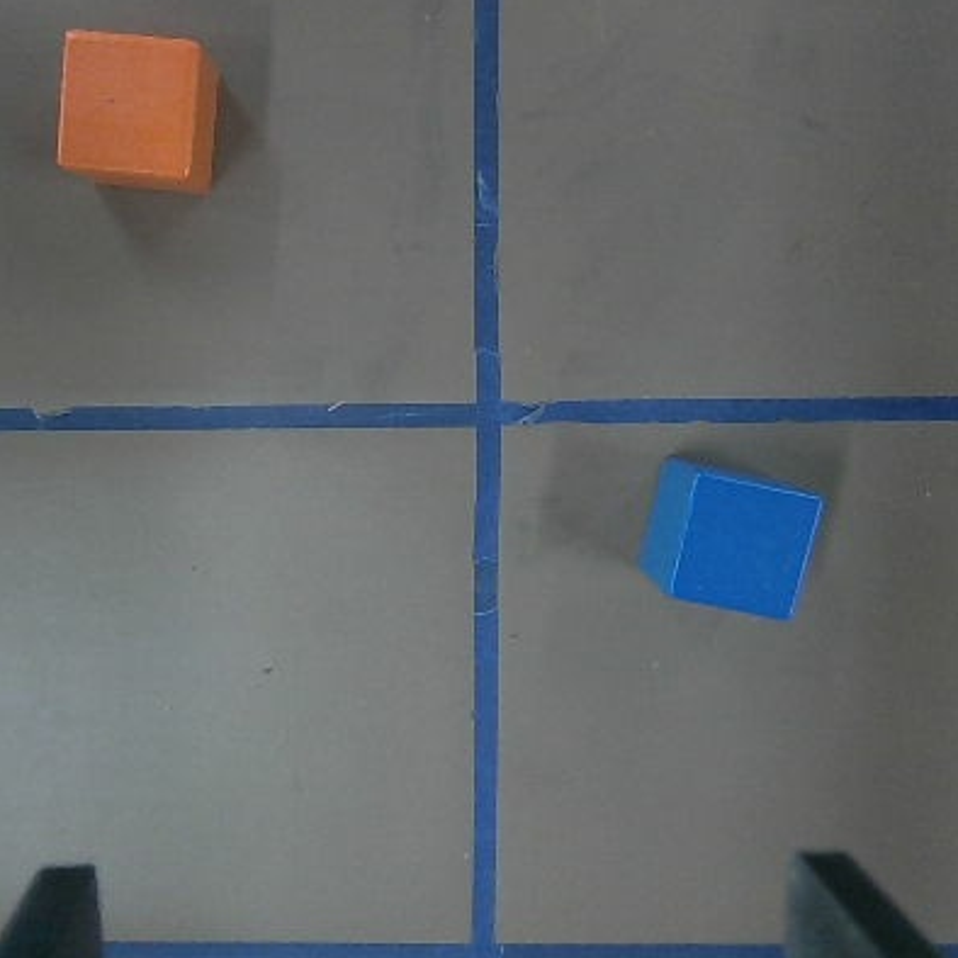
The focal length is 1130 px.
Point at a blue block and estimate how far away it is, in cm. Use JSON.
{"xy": [728, 538], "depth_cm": 42.1}
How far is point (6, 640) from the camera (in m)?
0.489
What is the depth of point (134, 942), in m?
0.505
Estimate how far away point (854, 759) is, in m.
0.484
